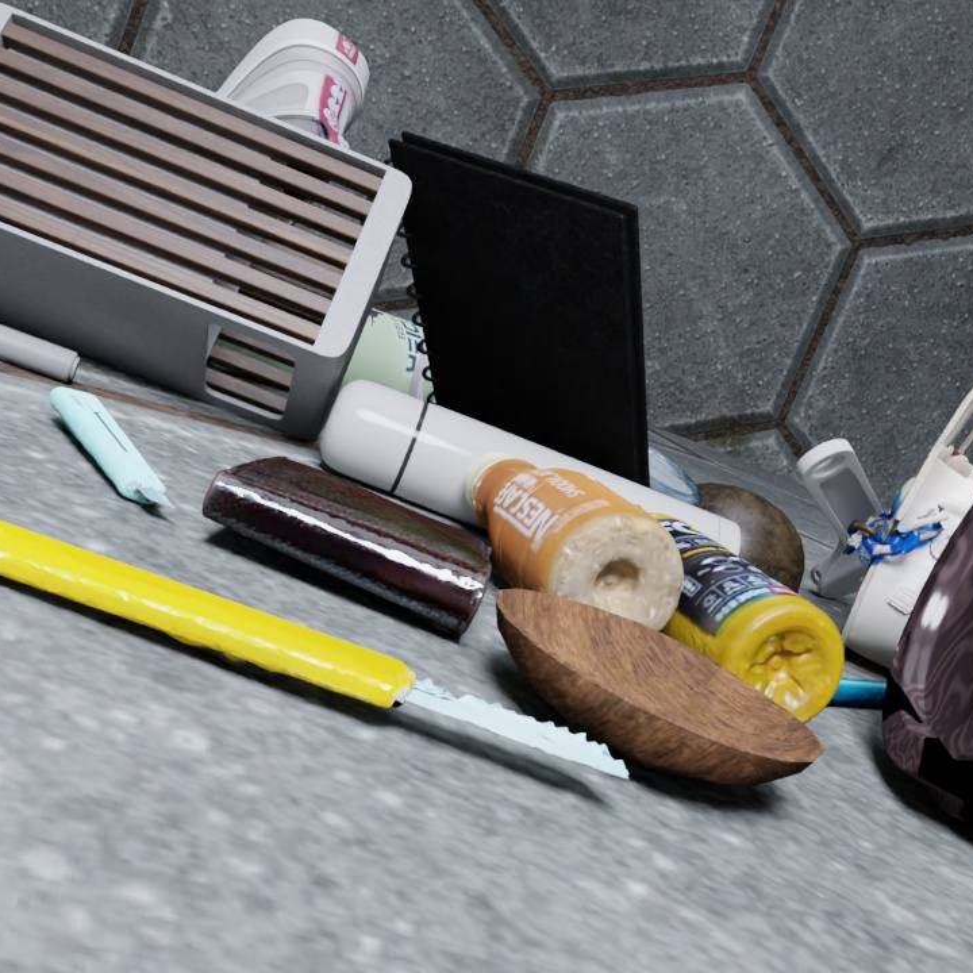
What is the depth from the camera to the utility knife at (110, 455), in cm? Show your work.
Edges: (61, 387), (156, 506)
Real size parallel to the image plane ~ 5.7 cm
Apparent size = sqrt((156 - 61)**2 + (506 - 387)**2) = 152 px
Focal length ~ 1240 px
Distance = focal length * real size / apparent size = 1240 * 5.7 / 152 = 46.5 cm
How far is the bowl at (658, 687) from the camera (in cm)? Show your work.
Edges: (496, 598), (818, 758)
Real size parallel to the image plane ~ 11.3 cm
Apparent size = sqrt((818 - 496)**2 + (758 - 598)**2) = 360 px
Distance = focal length * real size / apparent size = 1240 * 11.3 / 360 = 38.9 cm
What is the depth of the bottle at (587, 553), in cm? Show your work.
Edges: (470, 503), (683, 568)
Real size parallel to the image plane ~ 9.8 cm
Apparent size = sqrt((683 - 470)**2 + (568 - 503)**2) = 223 px
Distance = focal length * real size / apparent size = 1240 * 9.8 / 223 = 54.5 cm
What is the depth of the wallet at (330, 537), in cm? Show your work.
Edges: (219, 471), (484, 597)
Real size parallel to the image plane ~ 11.1 cm
Apparent size = sqrt((484 - 219)**2 + (597 - 471)**2) = 293 px
Distance = focal length * real size / apparent size = 1240 * 11.1 / 293 = 47.0 cm
